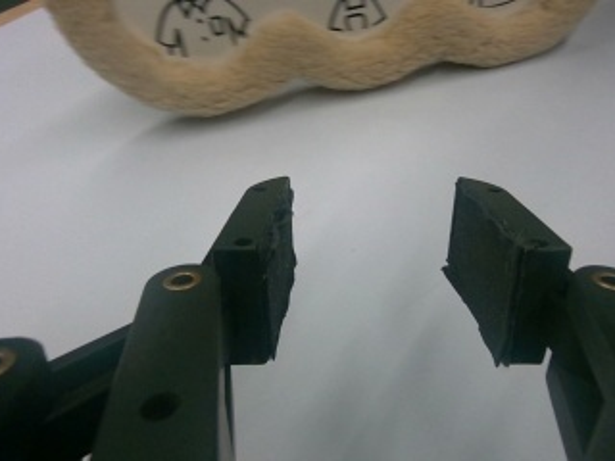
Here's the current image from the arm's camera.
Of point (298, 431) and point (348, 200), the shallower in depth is point (298, 431).
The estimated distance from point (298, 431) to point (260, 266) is 8.0 cm.
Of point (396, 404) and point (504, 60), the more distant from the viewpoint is point (504, 60).
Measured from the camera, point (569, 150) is 20.0 cm away.
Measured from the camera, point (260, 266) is 8.3 cm away.
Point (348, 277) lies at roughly 17.2 cm from the camera.
